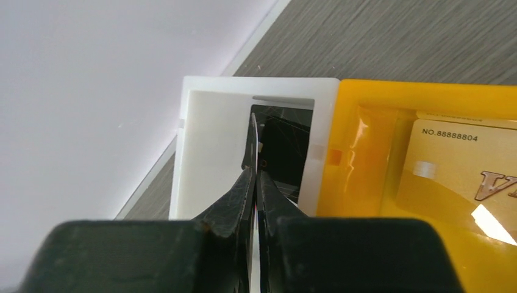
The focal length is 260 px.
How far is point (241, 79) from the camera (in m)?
0.16
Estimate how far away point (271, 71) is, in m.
0.24
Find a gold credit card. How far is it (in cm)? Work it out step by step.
Position in the image: (458, 180)
Endpoints: (456, 224), (467, 124)
Apparent size = √((467 - 456)² + (224 - 124)²) = 101 px
Actual size ≈ 5.5 cm
Distance from the camera = focal length · actual size / apparent size = 260 · 5.5 / 101 = 14.2 cm
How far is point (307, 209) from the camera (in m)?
0.13
